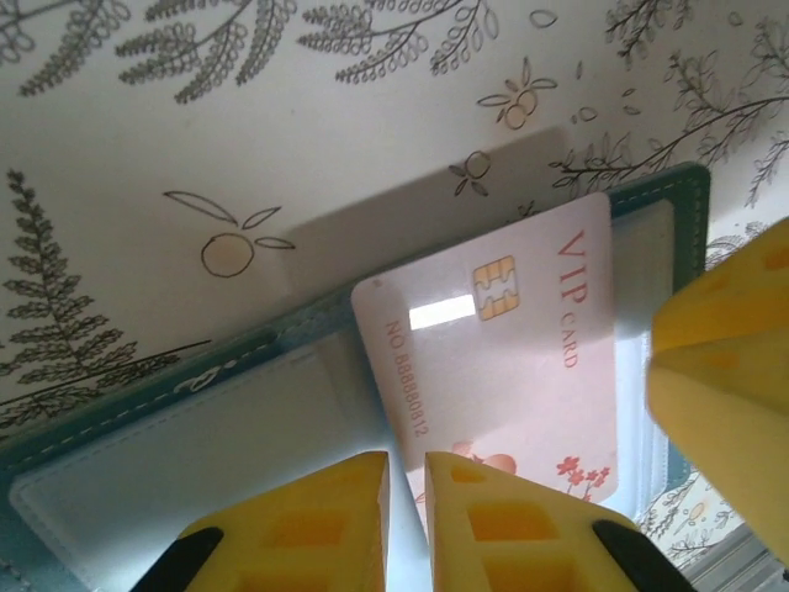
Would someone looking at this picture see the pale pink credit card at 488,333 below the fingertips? No.
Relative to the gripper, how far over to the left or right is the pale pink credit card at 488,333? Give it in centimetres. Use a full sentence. Lining my fingers up with the pale pink credit card at 488,333 takes a sideways move of 1.5 centimetres right.
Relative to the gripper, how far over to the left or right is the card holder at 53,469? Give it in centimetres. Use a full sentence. Lining my fingers up with the card holder at 53,469 takes a sideways move of 5.8 centimetres left.
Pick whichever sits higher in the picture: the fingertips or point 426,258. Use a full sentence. In the picture, point 426,258 appears higher than the fingertips.
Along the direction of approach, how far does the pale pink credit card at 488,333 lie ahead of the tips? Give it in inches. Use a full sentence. Moving straight along its axis, the tool tip reaches the level of the pale pink credit card at 488,333 after 0.4 inches.
